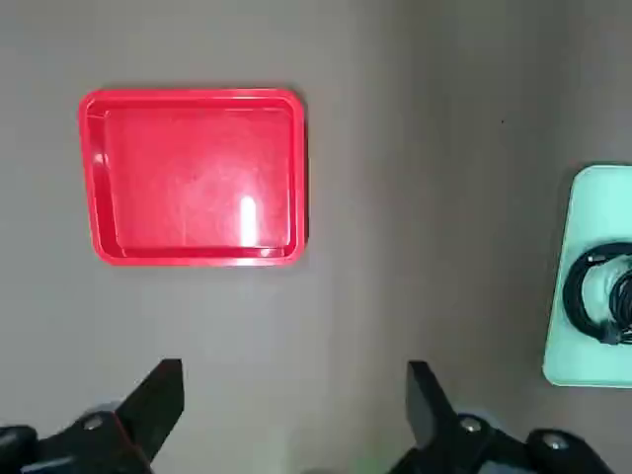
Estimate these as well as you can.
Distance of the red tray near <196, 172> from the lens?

60.7 cm

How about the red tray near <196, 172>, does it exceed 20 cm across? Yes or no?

yes

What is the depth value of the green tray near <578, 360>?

66.9 cm

